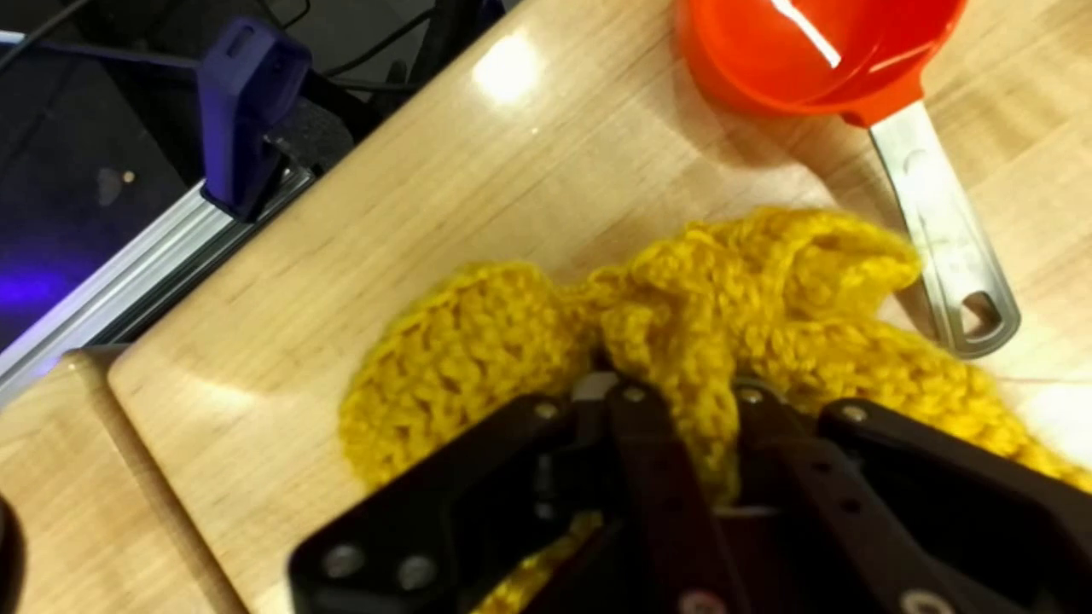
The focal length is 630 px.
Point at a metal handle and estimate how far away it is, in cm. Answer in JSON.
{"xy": [939, 204], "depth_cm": 16.1}
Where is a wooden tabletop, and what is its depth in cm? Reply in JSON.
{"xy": [281, 357], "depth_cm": 21.0}
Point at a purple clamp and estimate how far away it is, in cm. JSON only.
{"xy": [242, 110], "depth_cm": 24.0}
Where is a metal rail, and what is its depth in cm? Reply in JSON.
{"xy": [154, 248], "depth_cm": 29.0}
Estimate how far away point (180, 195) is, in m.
0.32
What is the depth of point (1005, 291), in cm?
16.3
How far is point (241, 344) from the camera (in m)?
0.21
